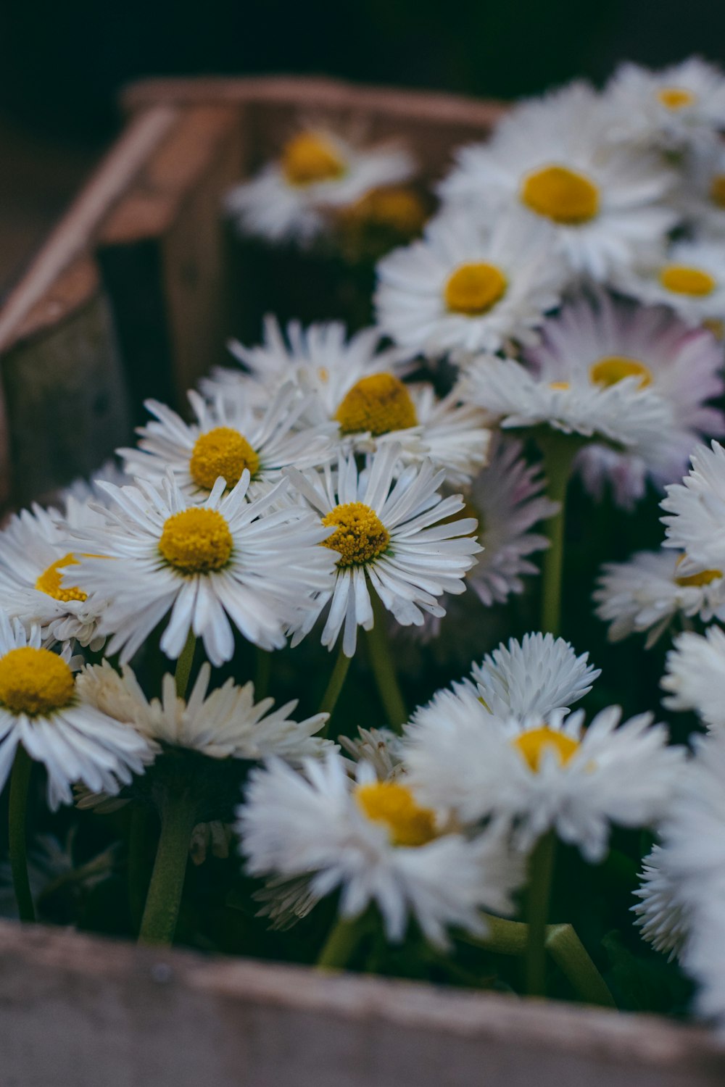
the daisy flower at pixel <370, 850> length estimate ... 0.040 m.
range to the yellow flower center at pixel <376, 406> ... 0.305 m.
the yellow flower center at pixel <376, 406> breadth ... 0.015 m.
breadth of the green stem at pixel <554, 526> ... 0.003 m.
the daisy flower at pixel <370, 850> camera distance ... 0.229 m.
